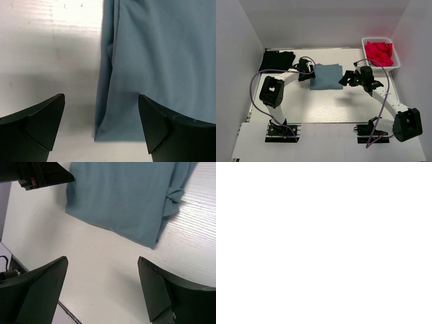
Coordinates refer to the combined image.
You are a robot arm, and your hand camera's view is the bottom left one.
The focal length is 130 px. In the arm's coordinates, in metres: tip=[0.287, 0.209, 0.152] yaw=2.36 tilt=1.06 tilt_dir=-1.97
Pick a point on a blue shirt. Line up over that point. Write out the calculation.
Blue shirt: at (124, 199)
Spot straight below the gripper: (143, 256)
Offset right in the image ≈ -0.033 m
Offset up in the image ≈ 0.119 m
Image right, in the arm's axes = (cos(yaw), sin(yaw)) = (cos(2.36), sin(2.36)) = (-0.710, 0.704)
Image up, in the arm's axes = (-sin(yaw), cos(yaw)) = (-0.704, -0.710)
Move = offset right * image right + offset up * image up = -0.033 * (-0.710, 0.704) + 0.119 * (-0.704, -0.710) = (-0.060, -0.108) m
Goal = tip + move = (0.287, 0.209) + (-0.060, -0.108) = (0.227, 0.101) m
Distance to move = sqrt((-0.060)^2 + (-0.108)^2) = 0.124 m
Lined up already (within 0.02 m)? 0.124 >= 0.02, so no
